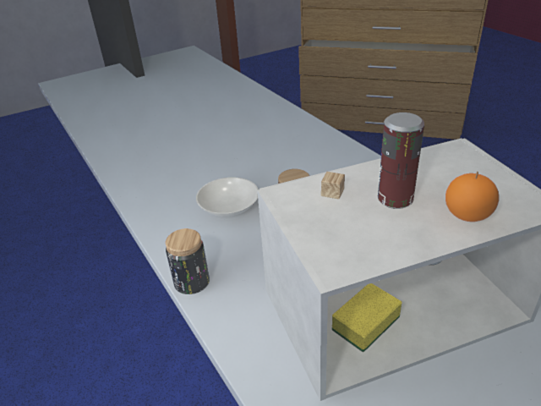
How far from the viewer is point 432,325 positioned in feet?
2.673

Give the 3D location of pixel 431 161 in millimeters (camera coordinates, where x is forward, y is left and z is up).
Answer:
(819, -272, 71)

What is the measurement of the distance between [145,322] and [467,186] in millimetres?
1283

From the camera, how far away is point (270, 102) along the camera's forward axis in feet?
5.210

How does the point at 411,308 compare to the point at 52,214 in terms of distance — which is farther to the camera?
the point at 52,214

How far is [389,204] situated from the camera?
0.713 metres

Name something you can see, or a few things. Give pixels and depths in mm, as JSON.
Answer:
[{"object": "cube", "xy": [332, 185], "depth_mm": 734}, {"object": "bowl", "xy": [227, 196], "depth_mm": 1162}]

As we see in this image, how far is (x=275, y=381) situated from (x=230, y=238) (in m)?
0.364

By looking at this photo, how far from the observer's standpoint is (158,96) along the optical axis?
168.5 cm

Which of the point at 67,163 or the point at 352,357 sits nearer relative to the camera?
the point at 352,357

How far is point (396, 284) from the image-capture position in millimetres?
894

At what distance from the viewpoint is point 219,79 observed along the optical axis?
1.780 metres

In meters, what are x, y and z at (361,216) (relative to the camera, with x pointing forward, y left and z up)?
(0.709, -0.133, -0.019)

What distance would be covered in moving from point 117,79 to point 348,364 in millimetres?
1464

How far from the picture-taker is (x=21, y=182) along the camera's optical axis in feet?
7.952

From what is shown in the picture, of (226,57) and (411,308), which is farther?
(226,57)

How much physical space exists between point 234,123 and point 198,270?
0.698m

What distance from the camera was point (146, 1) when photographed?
3152 millimetres
